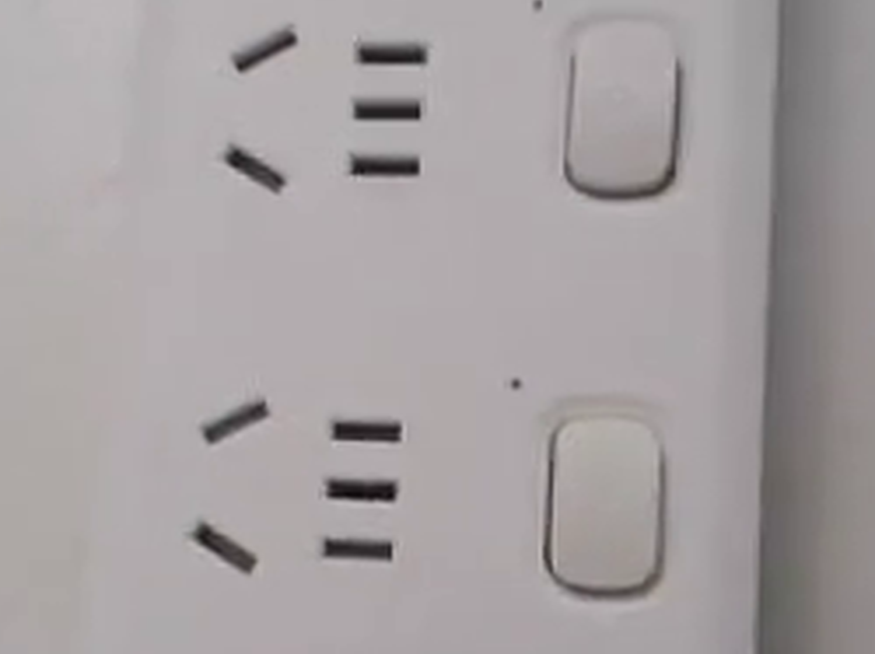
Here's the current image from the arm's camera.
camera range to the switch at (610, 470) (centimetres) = 18
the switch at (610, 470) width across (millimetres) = 12
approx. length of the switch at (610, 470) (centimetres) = 2
